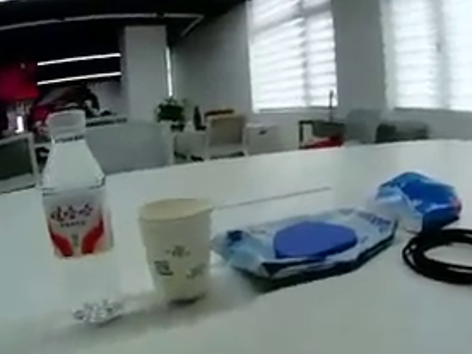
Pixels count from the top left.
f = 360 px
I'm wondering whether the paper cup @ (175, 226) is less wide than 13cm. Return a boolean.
true
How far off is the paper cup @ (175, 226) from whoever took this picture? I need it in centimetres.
That's 29.5cm.
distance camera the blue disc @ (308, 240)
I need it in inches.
16.4in or so.
